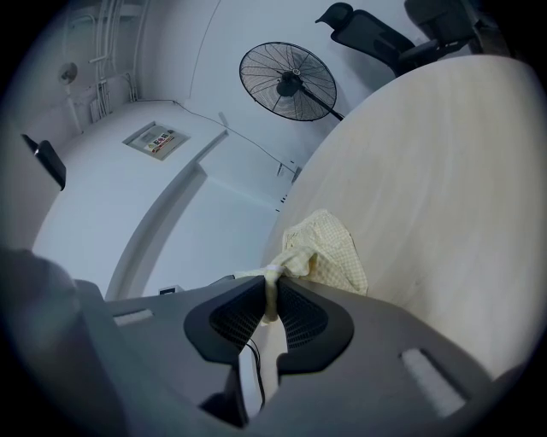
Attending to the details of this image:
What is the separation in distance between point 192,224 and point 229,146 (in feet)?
2.987

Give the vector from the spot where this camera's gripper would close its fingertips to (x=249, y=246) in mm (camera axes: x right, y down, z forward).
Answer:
(-190, 203, 878)

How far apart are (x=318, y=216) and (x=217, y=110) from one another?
1639 mm

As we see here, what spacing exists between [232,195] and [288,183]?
644 millimetres

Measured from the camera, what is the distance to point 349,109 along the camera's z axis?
0.969m

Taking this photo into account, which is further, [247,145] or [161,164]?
[247,145]

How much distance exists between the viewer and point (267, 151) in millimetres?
1413

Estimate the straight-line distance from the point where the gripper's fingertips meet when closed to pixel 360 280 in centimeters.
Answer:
14.9

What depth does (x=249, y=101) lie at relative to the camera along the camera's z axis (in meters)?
1.068

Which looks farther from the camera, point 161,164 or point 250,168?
point 250,168

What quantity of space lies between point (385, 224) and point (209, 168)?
1244 mm

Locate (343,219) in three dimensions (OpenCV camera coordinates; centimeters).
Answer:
(14.4, 1.3, 25.3)

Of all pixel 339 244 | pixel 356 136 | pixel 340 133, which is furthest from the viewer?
pixel 340 133

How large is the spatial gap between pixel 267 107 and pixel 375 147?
0.731 metres

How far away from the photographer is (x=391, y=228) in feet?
0.510

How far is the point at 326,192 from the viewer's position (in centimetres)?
35.2

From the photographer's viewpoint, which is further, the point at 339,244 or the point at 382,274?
the point at 339,244

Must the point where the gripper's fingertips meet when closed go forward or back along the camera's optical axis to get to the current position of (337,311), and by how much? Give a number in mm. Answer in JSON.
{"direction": "back", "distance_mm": 52}

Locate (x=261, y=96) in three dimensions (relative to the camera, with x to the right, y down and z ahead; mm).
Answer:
(-85, -756, 660)

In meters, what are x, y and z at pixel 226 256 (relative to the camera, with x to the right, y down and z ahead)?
(-0.344, 0.306, 0.864)

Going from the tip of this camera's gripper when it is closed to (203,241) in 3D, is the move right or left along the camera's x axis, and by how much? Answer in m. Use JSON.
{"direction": "left", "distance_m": 0.496}

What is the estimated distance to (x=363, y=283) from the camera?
0.153 meters

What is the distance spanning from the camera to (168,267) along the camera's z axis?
64.2 cm

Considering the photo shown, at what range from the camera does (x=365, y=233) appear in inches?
7.65

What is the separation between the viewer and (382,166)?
0.665 ft

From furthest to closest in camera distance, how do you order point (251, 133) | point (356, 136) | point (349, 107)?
point (251, 133) > point (349, 107) > point (356, 136)

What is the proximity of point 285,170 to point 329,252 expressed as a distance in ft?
4.480
